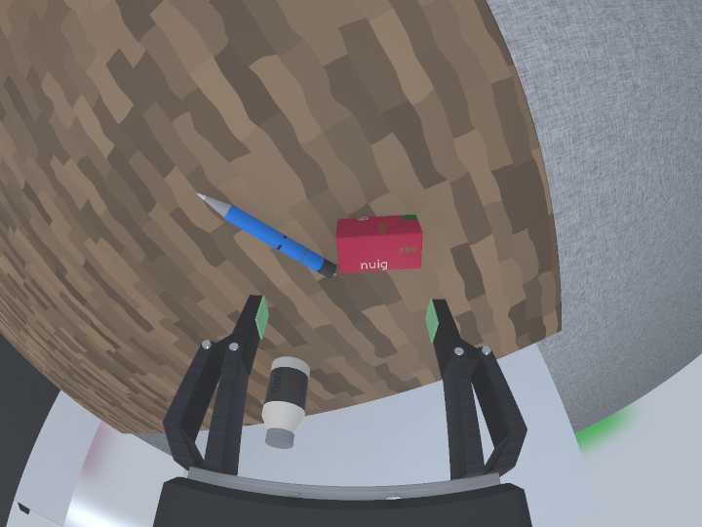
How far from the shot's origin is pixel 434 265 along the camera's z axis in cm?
26.3

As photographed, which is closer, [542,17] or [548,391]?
[548,391]

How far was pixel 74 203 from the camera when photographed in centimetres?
22.0

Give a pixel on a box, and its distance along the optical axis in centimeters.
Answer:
[378,243], 21.4 centimeters

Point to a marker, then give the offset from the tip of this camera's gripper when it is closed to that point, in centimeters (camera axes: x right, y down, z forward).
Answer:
(272, 237), offset (-5.9, -4.6, 5.8)

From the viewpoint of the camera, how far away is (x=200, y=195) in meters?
0.21

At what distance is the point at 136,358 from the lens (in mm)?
373

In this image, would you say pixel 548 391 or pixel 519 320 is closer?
pixel 519 320

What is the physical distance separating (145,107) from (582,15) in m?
1.32

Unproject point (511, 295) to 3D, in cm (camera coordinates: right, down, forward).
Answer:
(16.6, 3.3, 28.4)

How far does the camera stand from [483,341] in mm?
326

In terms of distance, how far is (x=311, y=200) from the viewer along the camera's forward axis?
0.23 m

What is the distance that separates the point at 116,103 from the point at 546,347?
7.107 ft

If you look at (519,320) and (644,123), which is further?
(644,123)

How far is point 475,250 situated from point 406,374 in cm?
19.1

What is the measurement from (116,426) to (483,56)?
1.11 m

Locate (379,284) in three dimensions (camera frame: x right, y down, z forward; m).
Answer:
(0.026, 0.019, 0.276)

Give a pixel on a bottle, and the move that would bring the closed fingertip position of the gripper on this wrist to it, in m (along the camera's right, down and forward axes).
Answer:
(285, 401), offset (-0.067, 0.120, 0.120)

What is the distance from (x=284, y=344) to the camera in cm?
32.9

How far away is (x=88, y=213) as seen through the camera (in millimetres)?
228
